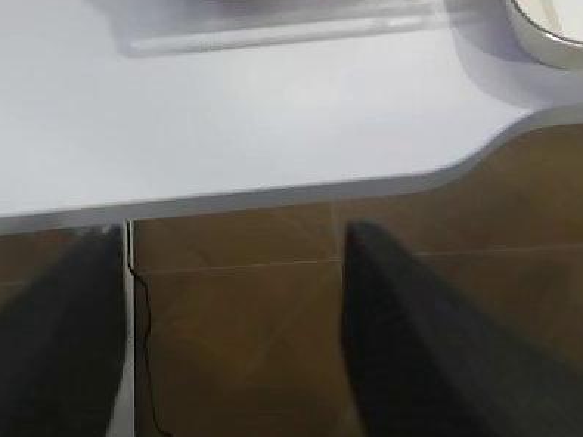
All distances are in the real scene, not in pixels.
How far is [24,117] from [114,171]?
0.050 metres

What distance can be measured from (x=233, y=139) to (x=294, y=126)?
0.084 ft

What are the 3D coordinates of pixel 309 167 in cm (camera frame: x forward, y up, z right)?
(29.1, 2.0, 0.7)

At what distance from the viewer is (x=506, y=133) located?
30.1 cm

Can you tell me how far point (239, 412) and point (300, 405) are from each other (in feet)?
0.283

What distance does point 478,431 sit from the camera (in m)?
0.067

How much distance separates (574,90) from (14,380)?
28.3 centimetres

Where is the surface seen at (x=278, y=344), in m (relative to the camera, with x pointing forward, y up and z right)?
(1.099, -0.185, -0.021)

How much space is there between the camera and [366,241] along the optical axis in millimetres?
113

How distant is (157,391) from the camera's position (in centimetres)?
107.0

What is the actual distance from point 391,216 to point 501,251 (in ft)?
0.567

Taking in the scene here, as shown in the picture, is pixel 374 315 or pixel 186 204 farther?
pixel 186 204

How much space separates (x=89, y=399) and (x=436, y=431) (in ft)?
0.152

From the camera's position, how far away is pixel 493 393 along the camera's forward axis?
73 millimetres

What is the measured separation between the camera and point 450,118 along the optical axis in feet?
0.987

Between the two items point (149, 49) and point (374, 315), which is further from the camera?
point (149, 49)

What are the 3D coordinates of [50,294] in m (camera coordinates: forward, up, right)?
(0.092, -0.010, -0.031)

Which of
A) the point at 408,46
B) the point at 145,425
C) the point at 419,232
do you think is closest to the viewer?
the point at 408,46

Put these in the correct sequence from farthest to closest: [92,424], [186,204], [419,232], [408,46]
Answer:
[419,232] > [408,46] > [186,204] > [92,424]

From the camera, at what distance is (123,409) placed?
1.052 m

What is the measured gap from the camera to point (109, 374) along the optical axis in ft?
0.365

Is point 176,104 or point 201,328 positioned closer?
point 176,104

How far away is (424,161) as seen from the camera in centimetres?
29.3
